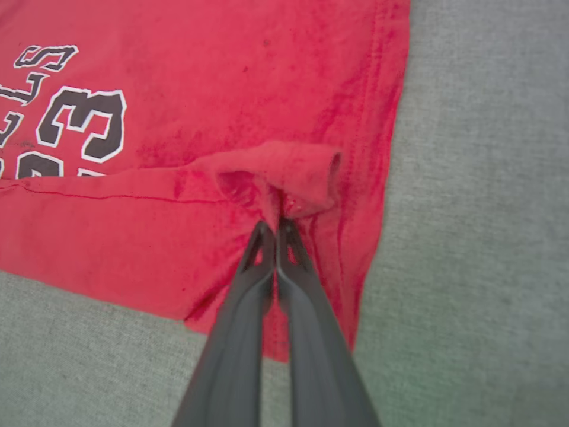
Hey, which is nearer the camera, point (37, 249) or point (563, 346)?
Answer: Point (563, 346).
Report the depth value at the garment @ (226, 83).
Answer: 15.6 centimetres.
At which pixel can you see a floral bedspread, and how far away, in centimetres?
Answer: I can't spot any floral bedspread.
